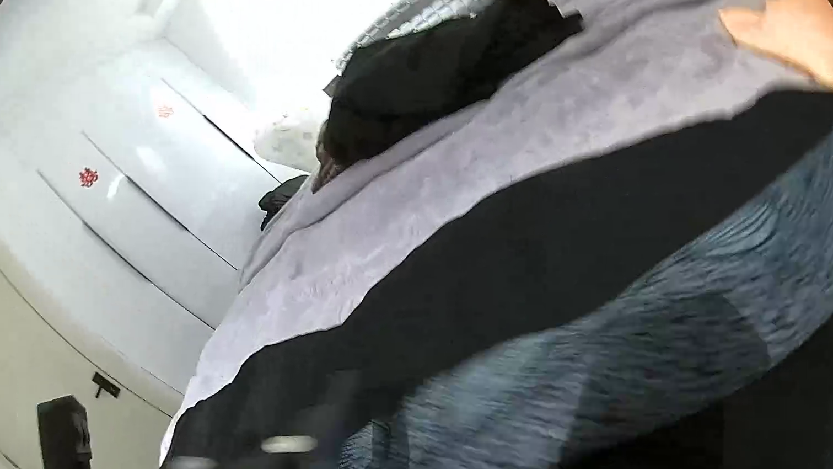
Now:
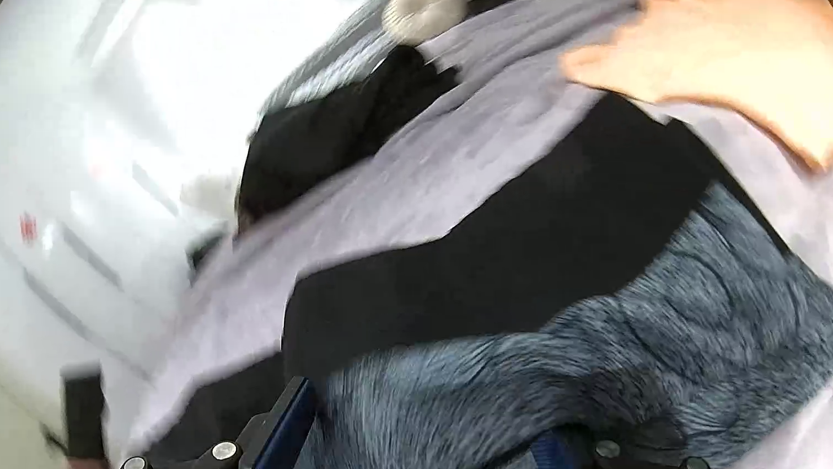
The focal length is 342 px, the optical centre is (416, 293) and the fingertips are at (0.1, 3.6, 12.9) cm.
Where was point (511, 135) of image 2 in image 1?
[687, 87]
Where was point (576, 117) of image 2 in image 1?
[768, 82]
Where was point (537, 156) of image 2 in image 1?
[734, 112]
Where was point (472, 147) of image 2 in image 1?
[634, 95]
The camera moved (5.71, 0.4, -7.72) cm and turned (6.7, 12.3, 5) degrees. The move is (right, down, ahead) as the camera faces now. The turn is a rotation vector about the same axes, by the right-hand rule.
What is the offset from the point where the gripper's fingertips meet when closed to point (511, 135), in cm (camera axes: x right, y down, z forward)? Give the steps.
Match in image 1: (687, 87)
Lens distortion: too large to triangulate
Depth ≈ 28.4 cm
Right of the camera ≈ 8.8 cm
Down from the camera ≈ -14.6 cm
Offset = (right, down, depth) - fingertips = (8.8, -14.6, 28.4) - (0.1, 3.6, 12.9) = (8.7, -18.2, 15.5) cm
Between the fingers? no
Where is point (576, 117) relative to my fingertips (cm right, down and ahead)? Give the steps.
Match in image 1: (768, 82)
Lens distortion: too large to triangulate
Depth ≈ 22.8 cm
Right of the camera ≈ 13.1 cm
Down from the camera ≈ -14.2 cm
Offset = (right, down, depth) - fingertips = (13.1, -14.2, 22.8) - (0.1, 3.6, 12.9) = (13.0, -17.8, 9.9) cm
Between the fingers? no
